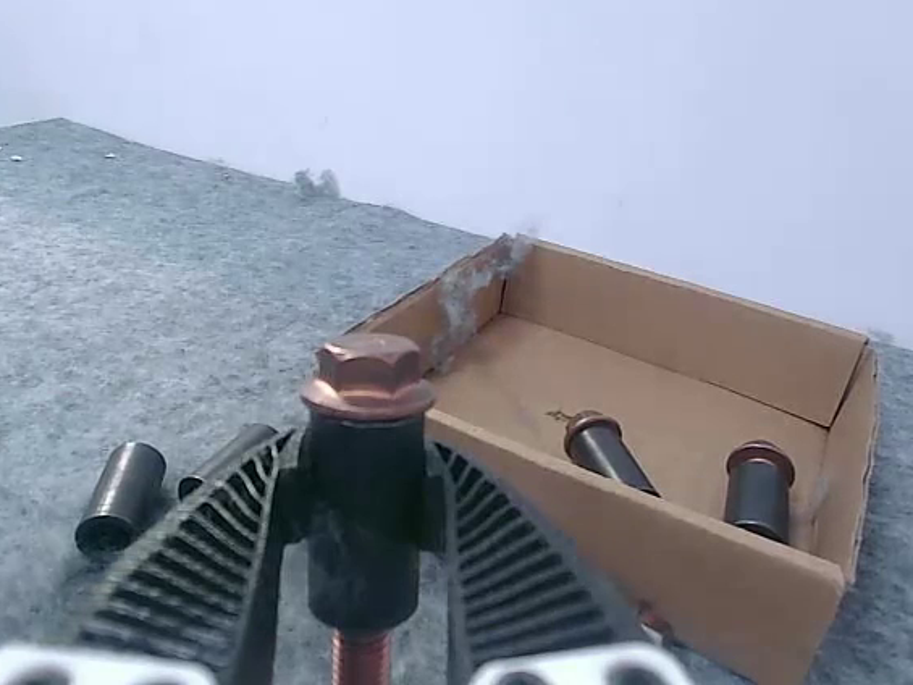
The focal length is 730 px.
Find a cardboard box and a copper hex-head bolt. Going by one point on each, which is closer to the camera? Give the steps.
Cardboard box: pixel (703, 370), depth ≈ 33.5 cm
Copper hex-head bolt: pixel (369, 378), depth ≈ 10.7 cm
Depths: 10.7 < 33.5
Answer: copper hex-head bolt
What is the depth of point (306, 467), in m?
0.111
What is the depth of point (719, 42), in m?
0.383
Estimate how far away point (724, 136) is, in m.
0.399
